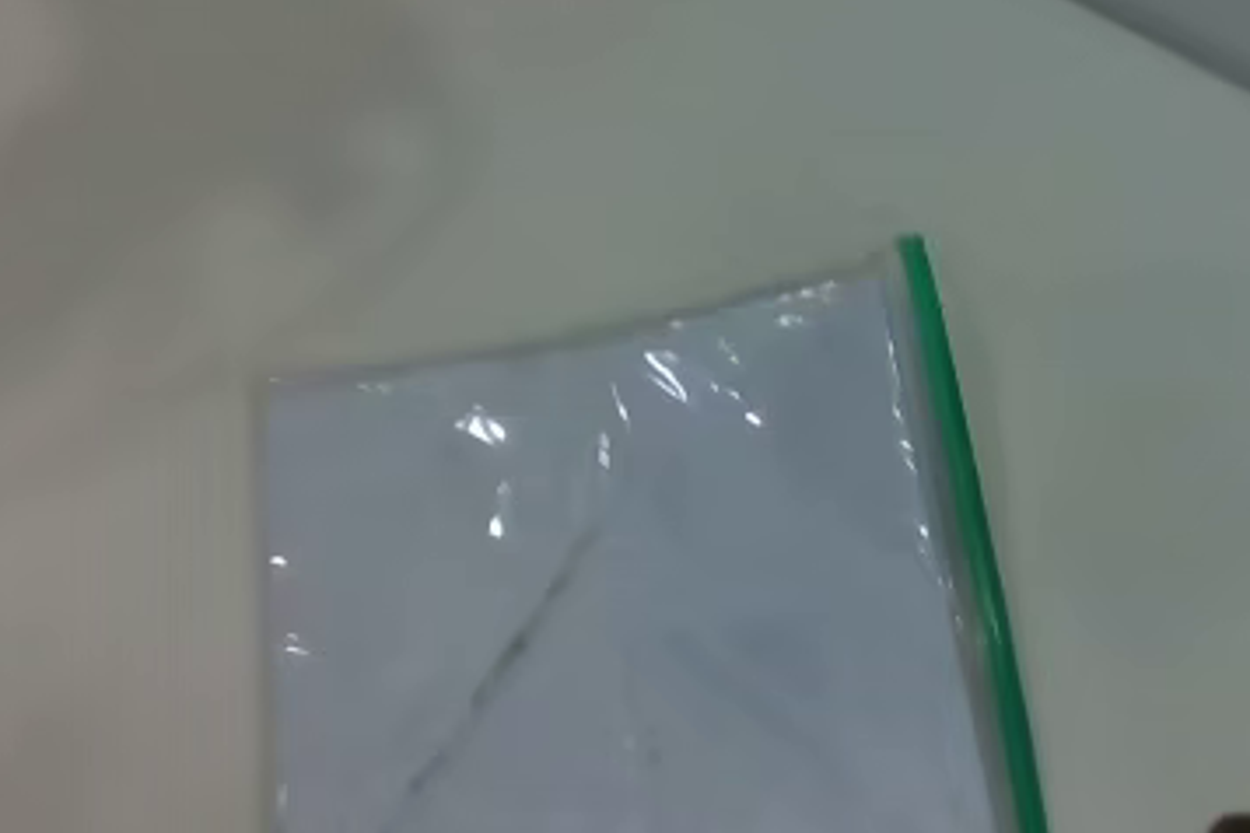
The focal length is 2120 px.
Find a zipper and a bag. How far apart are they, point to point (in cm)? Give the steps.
Zipper: at (999, 712), depth ≈ 67.7 cm
Bag: at (632, 747), depth ≈ 66.8 cm
Gap in the image plane ≈ 11.6 cm
Depth gap = 67.7 − 66.8 = 0.9 cm
Straight-line distance = √(gap in the image plane² + depth gap²) = √(11.6² + 0.9²) = 11.6 cm
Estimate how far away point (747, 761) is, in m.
0.666
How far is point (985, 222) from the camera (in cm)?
77.1
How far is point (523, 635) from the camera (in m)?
0.685
